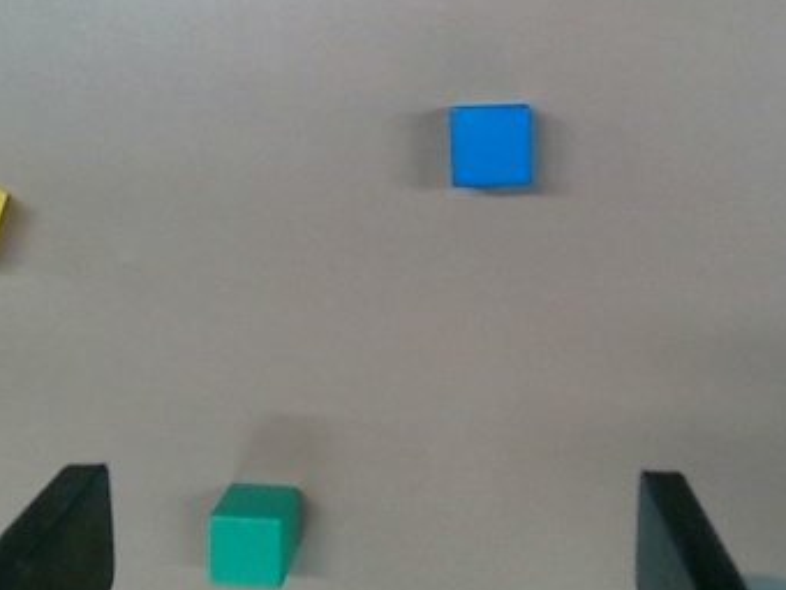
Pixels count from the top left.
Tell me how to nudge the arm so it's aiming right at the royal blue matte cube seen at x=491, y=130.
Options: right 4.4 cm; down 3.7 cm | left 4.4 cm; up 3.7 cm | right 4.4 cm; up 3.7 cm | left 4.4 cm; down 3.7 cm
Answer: right 4.4 cm; up 3.7 cm
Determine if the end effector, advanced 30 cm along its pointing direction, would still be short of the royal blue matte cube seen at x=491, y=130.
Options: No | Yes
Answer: Yes
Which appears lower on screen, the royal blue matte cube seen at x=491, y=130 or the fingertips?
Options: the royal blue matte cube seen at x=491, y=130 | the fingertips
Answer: the fingertips
